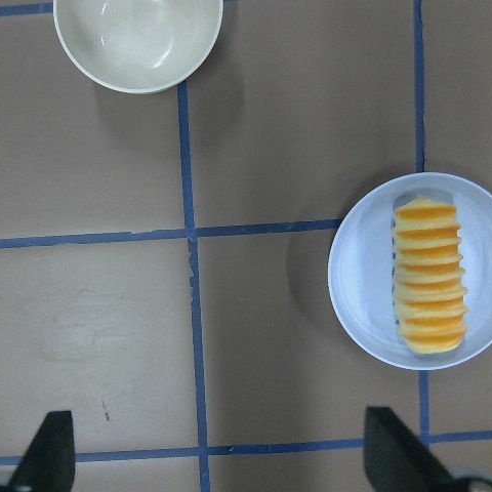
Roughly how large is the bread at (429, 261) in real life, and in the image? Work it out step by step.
Actual span ≈ 15.3 cm
Edges: (429, 199), (431, 352)
Span in the image = sqrt((431 - 429)^2 + (352 - 199)^2) = 153 px
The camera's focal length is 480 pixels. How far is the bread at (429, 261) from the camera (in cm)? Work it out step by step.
Distance = focal length * actual span / span in the image = 480 * 15.3 / 153 = 48.0 cm
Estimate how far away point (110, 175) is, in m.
0.502
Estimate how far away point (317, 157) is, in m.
0.499
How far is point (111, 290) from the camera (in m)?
0.511
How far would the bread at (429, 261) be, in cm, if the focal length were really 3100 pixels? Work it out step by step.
Distance = focal length * actual span / span in the image = 3100 * 15.3 / 153 = 310.0 cm
